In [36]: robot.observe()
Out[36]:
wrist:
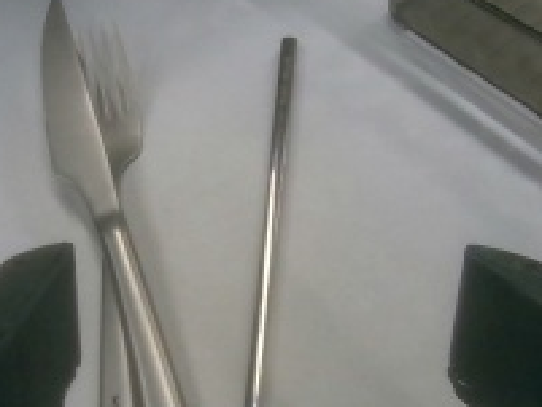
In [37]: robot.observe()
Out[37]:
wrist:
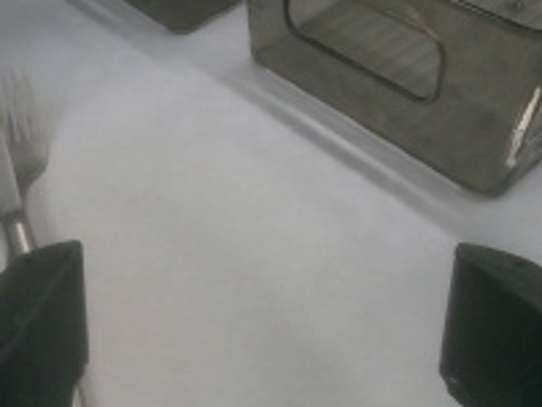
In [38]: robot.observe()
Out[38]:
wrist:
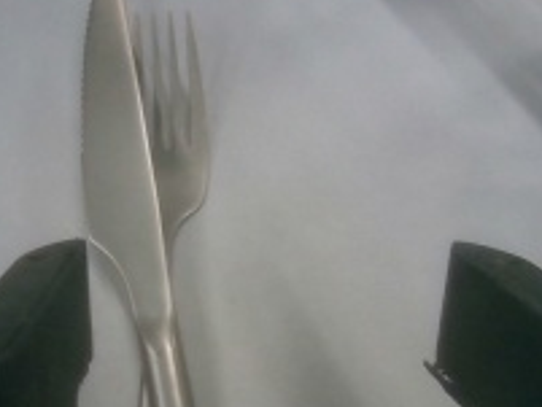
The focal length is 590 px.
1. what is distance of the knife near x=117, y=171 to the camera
Roughly 0.164 m from the viewpoint.
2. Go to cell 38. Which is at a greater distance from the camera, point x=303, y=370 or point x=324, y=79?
I think point x=324, y=79.
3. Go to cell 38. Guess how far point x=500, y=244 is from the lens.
It's about 0.170 m away.
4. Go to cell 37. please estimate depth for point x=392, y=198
Around 0.251 m.
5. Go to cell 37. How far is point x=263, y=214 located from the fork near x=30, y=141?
About 0.126 m.
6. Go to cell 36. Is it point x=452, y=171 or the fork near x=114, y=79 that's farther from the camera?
The more distant is the fork near x=114, y=79.
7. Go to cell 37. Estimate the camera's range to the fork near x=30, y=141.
It's 0.284 m away.
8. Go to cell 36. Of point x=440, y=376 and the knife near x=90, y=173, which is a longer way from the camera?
Looks like the knife near x=90, y=173.
